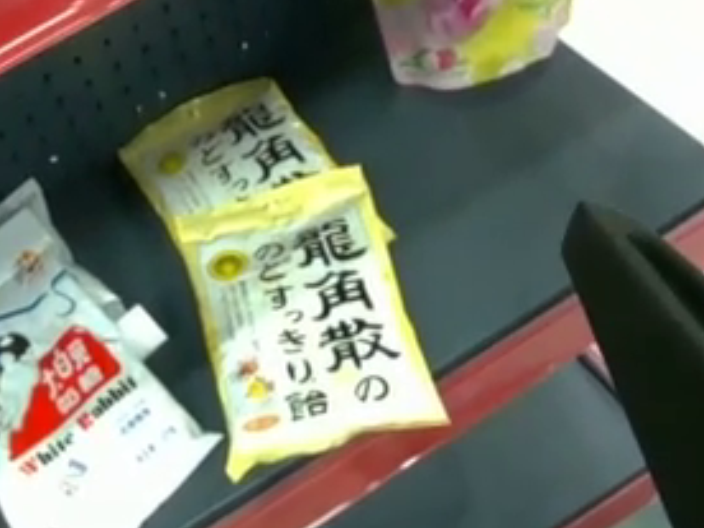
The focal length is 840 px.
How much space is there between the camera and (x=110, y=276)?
58.2cm

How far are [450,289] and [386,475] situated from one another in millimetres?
126

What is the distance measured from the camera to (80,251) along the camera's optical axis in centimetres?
59.7

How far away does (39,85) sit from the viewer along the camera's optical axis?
0.558 meters

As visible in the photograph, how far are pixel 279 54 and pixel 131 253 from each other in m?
0.203

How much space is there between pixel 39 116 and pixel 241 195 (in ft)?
0.510

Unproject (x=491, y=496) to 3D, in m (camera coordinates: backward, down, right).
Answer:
(-0.890, 0.235, 0.134)

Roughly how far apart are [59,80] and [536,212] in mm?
337

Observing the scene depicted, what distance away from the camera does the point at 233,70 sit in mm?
652

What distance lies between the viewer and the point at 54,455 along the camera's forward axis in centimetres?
48.4

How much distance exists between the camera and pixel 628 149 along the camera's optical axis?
0.618 metres

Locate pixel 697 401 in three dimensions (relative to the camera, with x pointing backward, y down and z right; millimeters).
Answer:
(-105, 16, 38)

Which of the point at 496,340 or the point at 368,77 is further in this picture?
the point at 368,77

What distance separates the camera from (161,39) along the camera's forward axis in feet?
1.946

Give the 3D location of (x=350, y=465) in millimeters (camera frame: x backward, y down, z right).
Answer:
(-524, 124, -3)

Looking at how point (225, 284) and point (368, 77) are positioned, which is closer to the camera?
point (225, 284)

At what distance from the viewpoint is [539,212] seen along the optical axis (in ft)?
1.949

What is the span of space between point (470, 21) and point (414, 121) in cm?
7.8

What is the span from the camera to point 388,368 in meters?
0.513

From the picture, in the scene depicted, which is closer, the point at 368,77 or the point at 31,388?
the point at 31,388

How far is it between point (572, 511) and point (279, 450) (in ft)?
1.581
